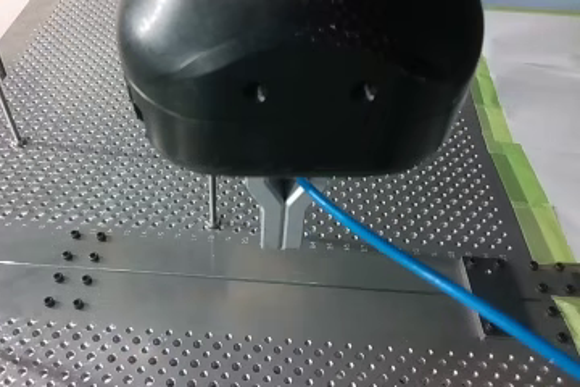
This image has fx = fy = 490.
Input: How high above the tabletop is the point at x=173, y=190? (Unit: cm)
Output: 0.0 cm
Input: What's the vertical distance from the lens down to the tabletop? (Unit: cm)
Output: 45.2 cm
